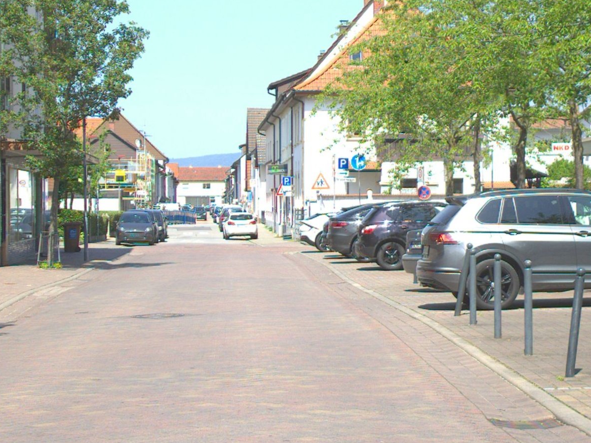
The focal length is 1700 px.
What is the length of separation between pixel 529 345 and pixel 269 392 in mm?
4576

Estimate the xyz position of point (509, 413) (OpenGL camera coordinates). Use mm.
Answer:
(1645, -1473, -13129)

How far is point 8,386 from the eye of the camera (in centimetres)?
1497

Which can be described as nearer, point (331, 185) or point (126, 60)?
point (126, 60)

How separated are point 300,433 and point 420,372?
4469 millimetres

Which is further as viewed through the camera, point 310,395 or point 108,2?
point 108,2

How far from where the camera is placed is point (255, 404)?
13.2m

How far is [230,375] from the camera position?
1566 centimetres

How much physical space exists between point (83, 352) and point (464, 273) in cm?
654

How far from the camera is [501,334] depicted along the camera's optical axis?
1937 centimetres

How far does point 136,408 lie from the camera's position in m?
12.9

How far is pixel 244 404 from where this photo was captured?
1324 cm

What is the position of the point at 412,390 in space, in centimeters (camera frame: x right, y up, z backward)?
(99, -142, -1446)

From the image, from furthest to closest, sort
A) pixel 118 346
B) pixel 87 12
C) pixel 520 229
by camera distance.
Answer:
pixel 87 12 → pixel 520 229 → pixel 118 346

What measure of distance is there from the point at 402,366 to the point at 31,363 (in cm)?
379

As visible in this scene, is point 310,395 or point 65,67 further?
point 65,67

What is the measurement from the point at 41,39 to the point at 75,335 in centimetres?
2178

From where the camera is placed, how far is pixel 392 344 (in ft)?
60.8

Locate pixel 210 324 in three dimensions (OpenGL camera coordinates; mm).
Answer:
(-1134, -1355, -22648)

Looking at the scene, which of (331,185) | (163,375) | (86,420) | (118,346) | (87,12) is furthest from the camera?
(331,185)

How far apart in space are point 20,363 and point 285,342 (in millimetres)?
3231

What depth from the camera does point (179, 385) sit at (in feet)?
47.9

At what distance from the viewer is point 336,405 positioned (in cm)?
1329
